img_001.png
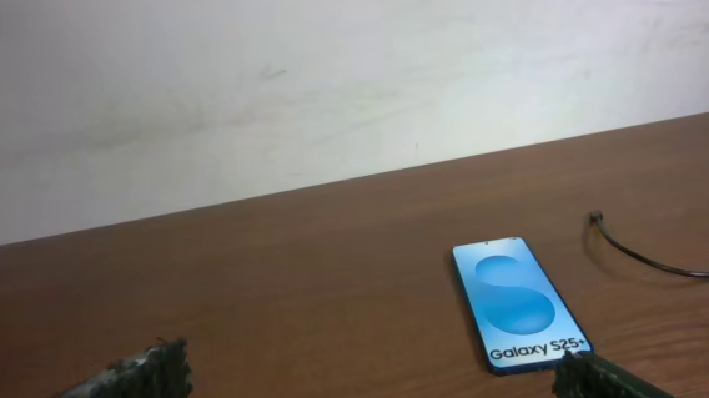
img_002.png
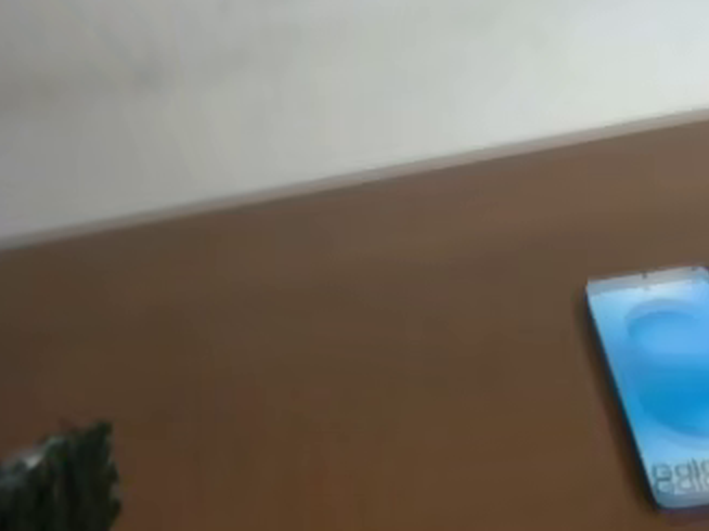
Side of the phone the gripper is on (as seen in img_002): left
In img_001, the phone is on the right.
